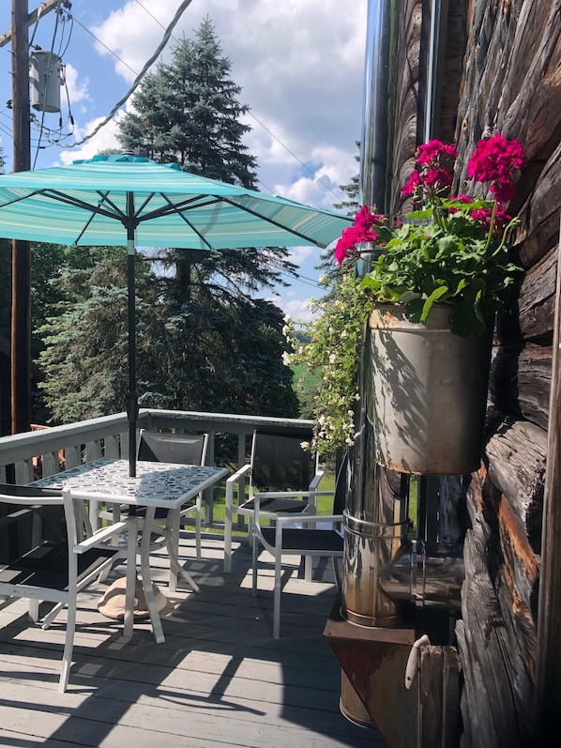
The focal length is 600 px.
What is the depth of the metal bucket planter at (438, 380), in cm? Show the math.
Edges: (437, 305), (437, 475)
Actual size ≈ 37.9 cm
Size in pixels = 475 − 305 = 170 px
Depth = focal length × actual size / size in pixels = 600 × 37.9 / 170 = 133.8 cm
